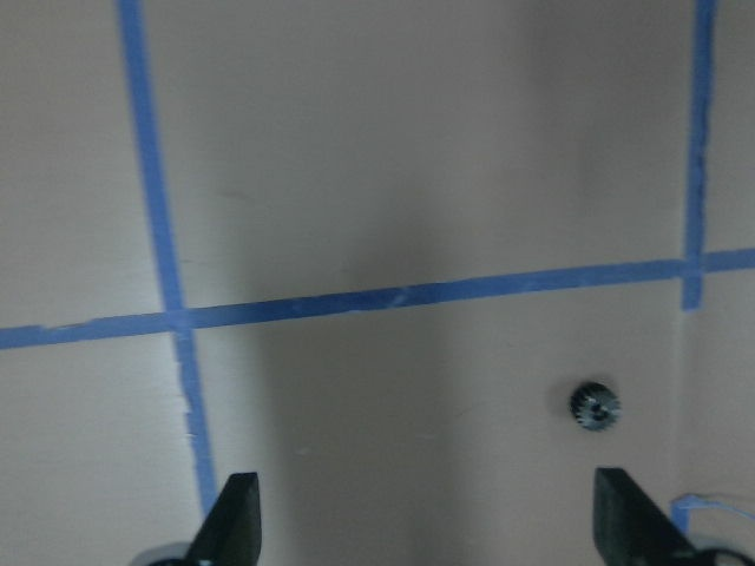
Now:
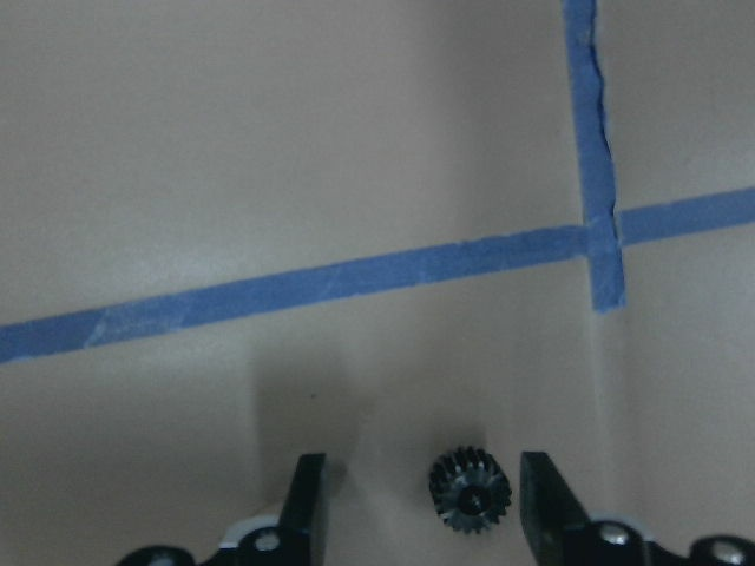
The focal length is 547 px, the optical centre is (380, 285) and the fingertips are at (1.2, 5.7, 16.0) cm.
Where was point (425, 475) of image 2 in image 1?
[569, 396]
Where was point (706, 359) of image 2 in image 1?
[746, 345]
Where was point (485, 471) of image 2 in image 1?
[607, 396]
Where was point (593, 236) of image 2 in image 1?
[686, 266]
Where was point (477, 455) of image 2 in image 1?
[602, 388]
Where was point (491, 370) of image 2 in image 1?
[615, 339]
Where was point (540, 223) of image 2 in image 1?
[656, 257]
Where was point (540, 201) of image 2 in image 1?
[658, 244]
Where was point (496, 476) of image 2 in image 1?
[613, 400]
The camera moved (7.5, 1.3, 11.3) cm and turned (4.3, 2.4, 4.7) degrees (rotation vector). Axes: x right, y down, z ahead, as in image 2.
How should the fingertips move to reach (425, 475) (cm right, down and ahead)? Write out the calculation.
Match in image 1: (569, 396)
Lens distortion: small
Without the rotation = (569, 396) rotated by (-4.3, -2.4, -4.7) degrees = (557, 422)
Shift in x = 557 - 425 = 132 px
Pixels from centre = 557 - 380 = 177 px
Depth = (focal length * move right - pixels from centre * move ahead) / shift = (547 * 7.5 - 177 * 11.3) / 132 = (4102.5 - 2000.1) / 132 = 2102.4 / 132 = 15.9 cm
Right of the camera = (x - centre x) * depth / focal length = (425 - 380) * 15.9 / 547 = 1.3 cm
Down from the camera = (y - centre y) * depth / focal length = (475 - 285) * 15.9 / 547 = 5.5 cm
From the fingertips = (right, down, depth) - fingertips = (1.3, 5.5, 15.9) - (1.2, 5.7, 16.0) = (0.1, -0.2, -0.1) cm
Is that point where the fingertips would close? yes
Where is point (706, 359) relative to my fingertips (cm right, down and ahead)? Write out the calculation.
Match in image 1: (746, 345)
Lens distortion: small, but the shift is too small to rely on once the turn is undone
Depth by eye ~ 16.3 cm
Right of the camera = (x - centre x) * depth / focal length = (706 - 380) * 16.3 / 547 = 9.7 cm
Down from the camera = (y - centre y) * depth / focal length = (359 - 285) * 16.3 / 547 = 2.2 cm
From the fingertips = (right, down, depth) - fingertips = (9.7, 2.2, 16.3) - (1.2, 5.7, 16.0) = (8.5, -3.5, 0.3) cm
Is that point where the fingertips would close? no
